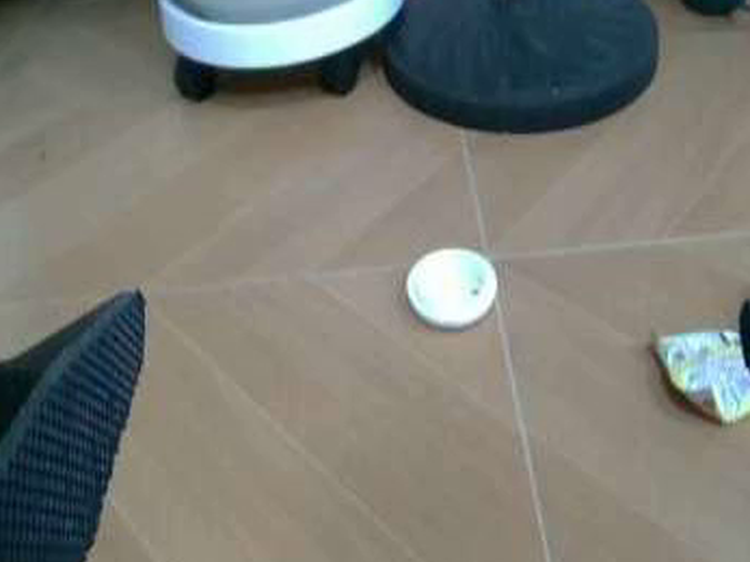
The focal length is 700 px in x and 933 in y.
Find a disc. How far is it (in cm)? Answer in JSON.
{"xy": [450, 288], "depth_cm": 73.2}
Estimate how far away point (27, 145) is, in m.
1.045
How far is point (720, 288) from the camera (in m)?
0.720
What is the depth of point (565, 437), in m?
0.616
